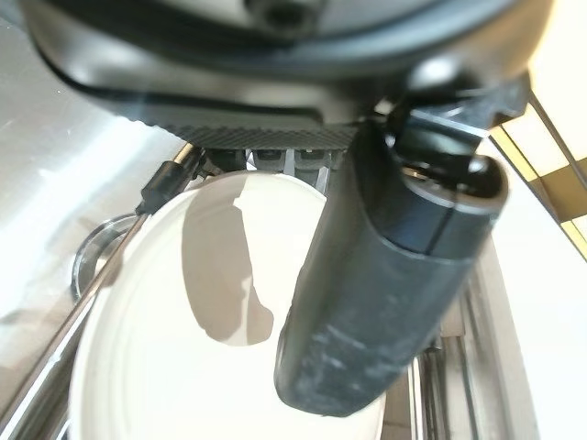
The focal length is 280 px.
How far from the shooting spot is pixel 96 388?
9.0 cm

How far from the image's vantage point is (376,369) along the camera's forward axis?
0.205 feet

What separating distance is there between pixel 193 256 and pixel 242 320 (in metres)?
0.04

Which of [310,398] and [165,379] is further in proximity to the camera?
[165,379]

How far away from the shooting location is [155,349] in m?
0.12

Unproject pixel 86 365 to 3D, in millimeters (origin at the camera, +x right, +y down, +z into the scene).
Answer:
(-68, 42, 88)

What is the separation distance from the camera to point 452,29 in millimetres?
42

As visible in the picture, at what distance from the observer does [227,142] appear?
0.08 metres

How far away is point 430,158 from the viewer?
5.1 cm

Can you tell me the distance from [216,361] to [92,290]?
64 millimetres

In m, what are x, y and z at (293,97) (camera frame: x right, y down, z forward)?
(-0.002, -0.025, 0.052)

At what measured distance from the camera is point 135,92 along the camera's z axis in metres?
0.05

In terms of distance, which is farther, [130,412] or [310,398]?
[130,412]

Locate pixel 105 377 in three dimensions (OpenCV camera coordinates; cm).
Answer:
(-6.7, 4.9, 9.4)

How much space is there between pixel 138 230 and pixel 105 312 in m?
0.03

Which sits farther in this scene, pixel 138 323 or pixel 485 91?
pixel 138 323

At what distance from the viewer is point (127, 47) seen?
0.145 feet

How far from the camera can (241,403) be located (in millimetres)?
139

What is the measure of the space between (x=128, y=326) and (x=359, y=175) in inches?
4.12

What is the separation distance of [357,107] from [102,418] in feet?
0.39

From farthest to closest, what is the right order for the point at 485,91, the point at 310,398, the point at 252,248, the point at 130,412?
the point at 252,248 > the point at 130,412 > the point at 310,398 > the point at 485,91

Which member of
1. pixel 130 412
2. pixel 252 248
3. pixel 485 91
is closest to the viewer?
pixel 485 91

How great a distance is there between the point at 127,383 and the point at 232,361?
0.05m
